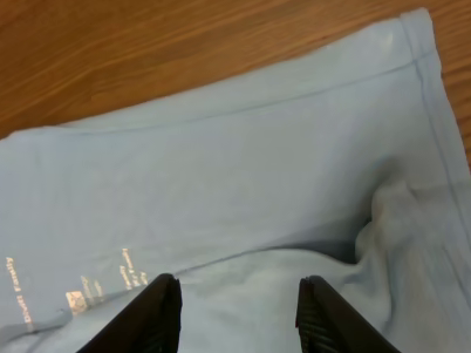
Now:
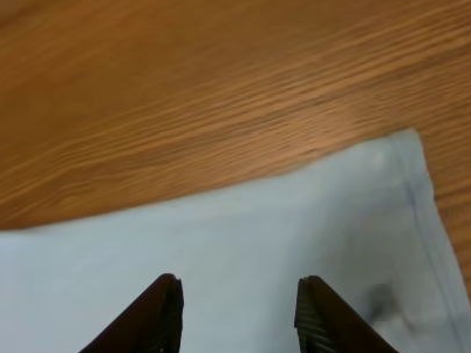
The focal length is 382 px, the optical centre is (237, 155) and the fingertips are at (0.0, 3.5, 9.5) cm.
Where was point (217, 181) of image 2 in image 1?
[238, 69]
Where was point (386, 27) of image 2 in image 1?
out of view
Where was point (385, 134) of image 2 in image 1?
[397, 15]
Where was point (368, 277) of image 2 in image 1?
[376, 152]
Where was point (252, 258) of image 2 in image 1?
[272, 141]
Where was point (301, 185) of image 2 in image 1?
[316, 69]
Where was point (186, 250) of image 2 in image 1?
[212, 137]
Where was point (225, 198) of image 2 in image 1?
[246, 86]
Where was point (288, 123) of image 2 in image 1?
[305, 11]
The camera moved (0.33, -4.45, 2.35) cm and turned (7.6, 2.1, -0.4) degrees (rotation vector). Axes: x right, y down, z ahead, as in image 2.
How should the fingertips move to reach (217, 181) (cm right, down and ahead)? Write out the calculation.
In image 1: (238, 69)
Lens distortion: small
With the camera's turn undone = (238, 69) rotated by (-7.6, -2.1, 0.4) degrees = (225, 121)
Parallax in y = 121 - 181 = -60 px
Pixels from centre = 121 - 155 = -34 px
Depth = (focal length · move down - pixels from centre · move ahead) / parallax = (382 · (-4.45) - (-34) · 2.35) / (-60) = (-1699.9 - (-79.9)) / (-60) = -1620 / (-60) = 27.0 cm
Right of the camera = (x - centre x) · depth / focal length = (217 - 237) · 27.0 / 382 = -1.4 cm
Down from the camera = (y - centre y) · depth / focal length = (181 - 155) · 27.0 / 382 = 1.8 cm
Offset = (right, down, depth) - fingertips = (-1.4, 1.8, 27.0) - (0.0, 3.5, 9.5) = (-1.4, -1.7, 17.5) cm
Between the fingers? no
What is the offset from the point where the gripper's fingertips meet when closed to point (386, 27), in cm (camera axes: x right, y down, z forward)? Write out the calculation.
In image 1: out of view, so can't triangulate
Estimated depth ≈ 25.5 cm
Right of the camera = (x - centre x) · depth / focal length = (386 - 237) · 25.5 / 382 = 9.9 cm
Down from the camera = (y - centre y) · depth / focal length = (27 - 155) · 25.5 / 382 = -8.5 cm
Offset = (right, down, depth) - fingertips = (9.9, -8.5, 25.5) - (0.0, 3.5, 9.5) = (9.9, -12.0, 16.0) cm
Between the fingers? no
